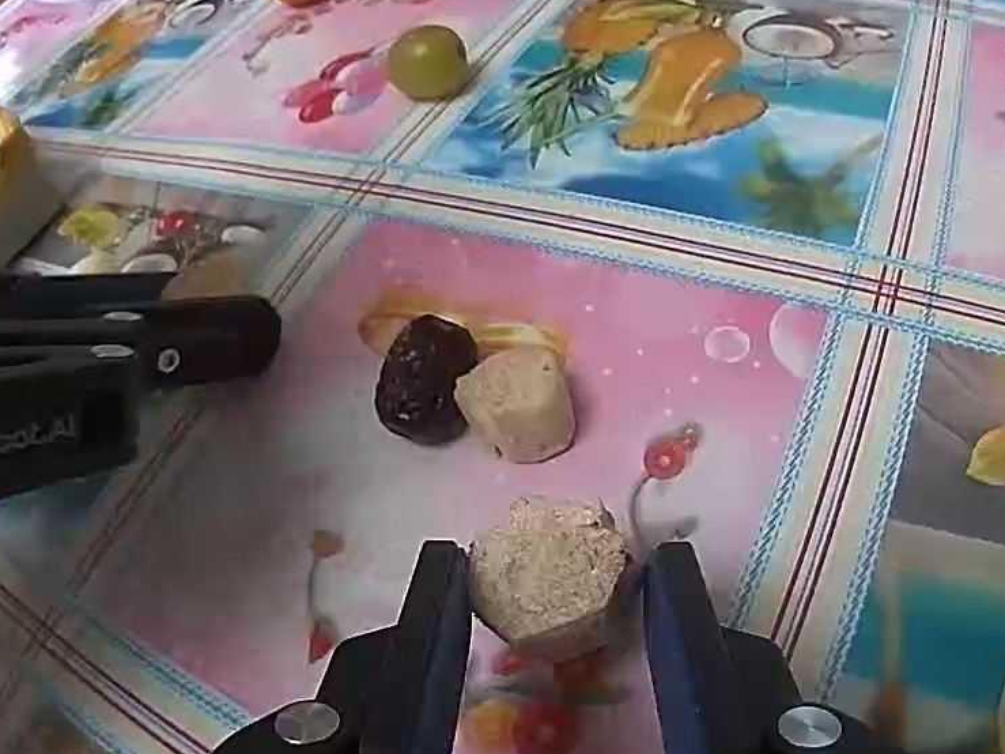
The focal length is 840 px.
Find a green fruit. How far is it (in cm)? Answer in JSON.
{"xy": [429, 64], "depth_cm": 25.0}
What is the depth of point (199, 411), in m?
0.19
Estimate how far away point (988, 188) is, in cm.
19.3
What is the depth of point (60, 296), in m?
0.17
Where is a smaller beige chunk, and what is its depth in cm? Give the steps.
Location: (512, 402)
Edges: (500, 350), (530, 461)
Size in pixels = sqrt((530 - 500)**2 + (461 - 350)**2) = 115 px
Real size ~ 2.3 cm
Depth = focal length * real size / size in pixels = 840 * 2.3 / 115 = 16.8 cm
